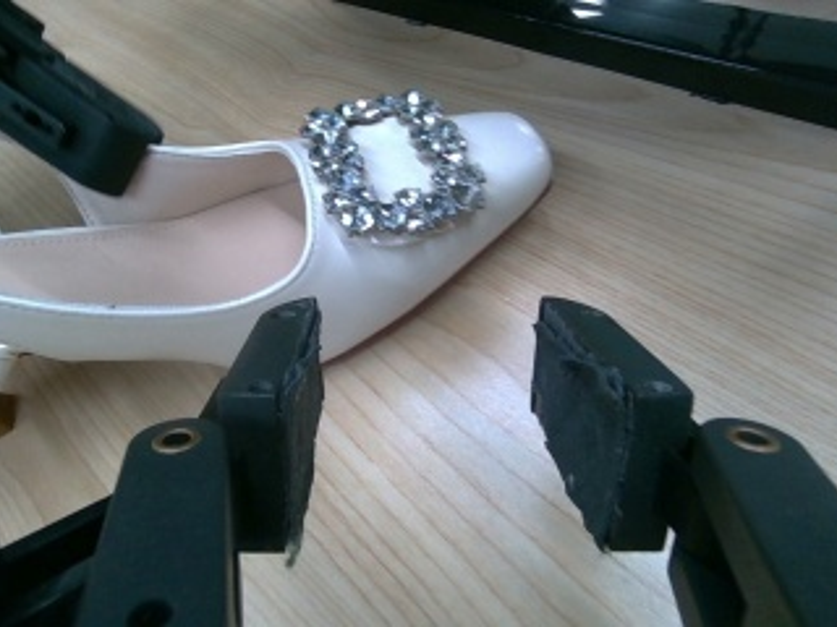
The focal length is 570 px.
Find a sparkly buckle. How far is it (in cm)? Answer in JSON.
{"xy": [419, 212], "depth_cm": 14.7}
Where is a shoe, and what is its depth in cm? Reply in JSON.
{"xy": [247, 228], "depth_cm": 18.2}
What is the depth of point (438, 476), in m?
0.146
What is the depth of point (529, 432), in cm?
14.4
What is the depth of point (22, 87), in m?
0.156
